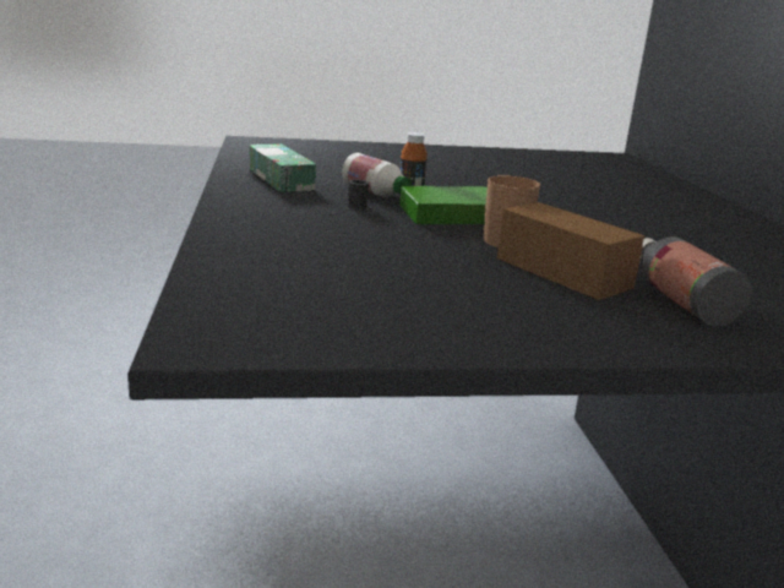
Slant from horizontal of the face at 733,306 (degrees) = 90
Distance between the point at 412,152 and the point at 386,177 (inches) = 2.9
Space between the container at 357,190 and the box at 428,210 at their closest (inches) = 2.2
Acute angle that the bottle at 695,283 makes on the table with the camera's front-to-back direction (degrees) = 13
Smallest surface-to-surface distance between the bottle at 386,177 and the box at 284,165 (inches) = 2.1
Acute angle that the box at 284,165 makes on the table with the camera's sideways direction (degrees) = 62
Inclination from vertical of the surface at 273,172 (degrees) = 0
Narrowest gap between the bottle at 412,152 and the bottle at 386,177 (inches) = 0.4
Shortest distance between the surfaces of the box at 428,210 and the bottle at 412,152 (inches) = 2.4
